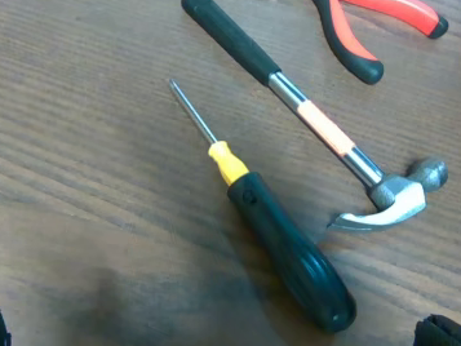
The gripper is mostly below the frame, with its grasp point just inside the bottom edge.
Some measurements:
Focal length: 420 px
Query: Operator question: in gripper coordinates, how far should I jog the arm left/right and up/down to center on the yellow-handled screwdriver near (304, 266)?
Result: 3.8 cm to the right and 3.2 cm down
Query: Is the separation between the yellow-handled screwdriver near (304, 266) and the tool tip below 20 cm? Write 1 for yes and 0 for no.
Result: 1
